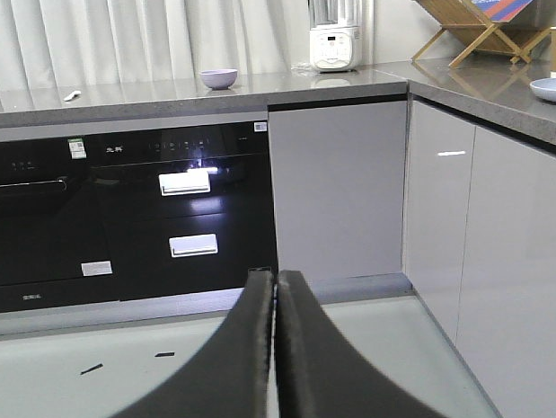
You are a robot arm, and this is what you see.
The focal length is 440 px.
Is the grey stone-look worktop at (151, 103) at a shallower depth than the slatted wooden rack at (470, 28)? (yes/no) yes
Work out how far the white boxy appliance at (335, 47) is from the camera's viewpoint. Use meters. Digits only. 1.71
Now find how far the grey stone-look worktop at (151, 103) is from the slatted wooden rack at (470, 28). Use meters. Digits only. 1.16
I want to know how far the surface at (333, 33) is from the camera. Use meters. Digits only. 1.69
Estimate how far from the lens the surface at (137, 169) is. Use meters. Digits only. 1.47
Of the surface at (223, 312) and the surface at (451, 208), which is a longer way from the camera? surface at (223, 312)
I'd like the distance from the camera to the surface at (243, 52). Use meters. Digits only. 1.97
